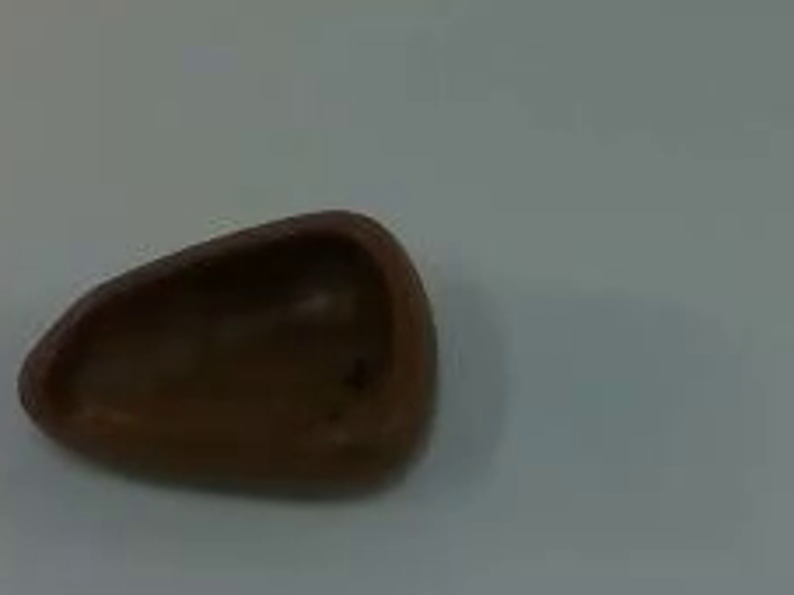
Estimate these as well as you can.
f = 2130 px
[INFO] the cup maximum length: 0.093 m
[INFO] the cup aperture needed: 0.061 m
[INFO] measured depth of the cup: 0.504 m
